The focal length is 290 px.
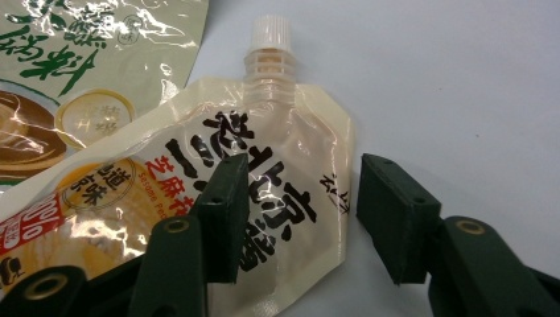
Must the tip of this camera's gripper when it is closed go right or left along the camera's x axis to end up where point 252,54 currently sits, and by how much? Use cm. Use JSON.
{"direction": "left", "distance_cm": 2.0}

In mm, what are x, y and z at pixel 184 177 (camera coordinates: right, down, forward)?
(-33, 7, 100)

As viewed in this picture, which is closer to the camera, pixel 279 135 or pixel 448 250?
pixel 448 250

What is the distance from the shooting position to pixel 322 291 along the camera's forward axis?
0.100m

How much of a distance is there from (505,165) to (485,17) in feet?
0.249

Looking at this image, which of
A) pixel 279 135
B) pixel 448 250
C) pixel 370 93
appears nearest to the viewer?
pixel 448 250

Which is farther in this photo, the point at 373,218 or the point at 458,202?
the point at 458,202

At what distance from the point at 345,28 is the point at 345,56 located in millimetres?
17

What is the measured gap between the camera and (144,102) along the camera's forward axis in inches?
5.03

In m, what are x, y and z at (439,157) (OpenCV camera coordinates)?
(0.064, 0.000, 0.114)

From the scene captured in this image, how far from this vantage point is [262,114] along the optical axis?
0.112 meters

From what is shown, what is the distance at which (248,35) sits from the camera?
14.4cm

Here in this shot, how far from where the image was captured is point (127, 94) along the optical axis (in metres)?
0.127

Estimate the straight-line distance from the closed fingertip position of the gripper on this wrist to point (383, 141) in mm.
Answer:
37

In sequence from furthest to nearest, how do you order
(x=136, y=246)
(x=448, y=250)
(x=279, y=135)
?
1. (x=279, y=135)
2. (x=136, y=246)
3. (x=448, y=250)

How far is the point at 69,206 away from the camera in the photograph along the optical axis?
98 mm

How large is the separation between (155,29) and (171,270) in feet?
0.423

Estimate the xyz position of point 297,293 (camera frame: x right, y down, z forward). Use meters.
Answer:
(0.006, 0.047, 0.099)

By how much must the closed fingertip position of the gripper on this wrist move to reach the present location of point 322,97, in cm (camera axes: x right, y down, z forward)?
(1.0, -3.3, 1.1)

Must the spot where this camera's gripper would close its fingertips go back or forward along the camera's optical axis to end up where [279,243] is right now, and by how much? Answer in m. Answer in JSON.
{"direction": "back", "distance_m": 0.017}

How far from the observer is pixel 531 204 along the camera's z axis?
0.104 metres

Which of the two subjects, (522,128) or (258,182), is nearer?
(258,182)

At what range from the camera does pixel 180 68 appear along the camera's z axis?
0.139 metres

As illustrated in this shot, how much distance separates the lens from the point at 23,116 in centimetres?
11.2

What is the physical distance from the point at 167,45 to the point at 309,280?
125 mm

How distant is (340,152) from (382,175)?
0.080ft

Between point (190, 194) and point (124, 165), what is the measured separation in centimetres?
3.4
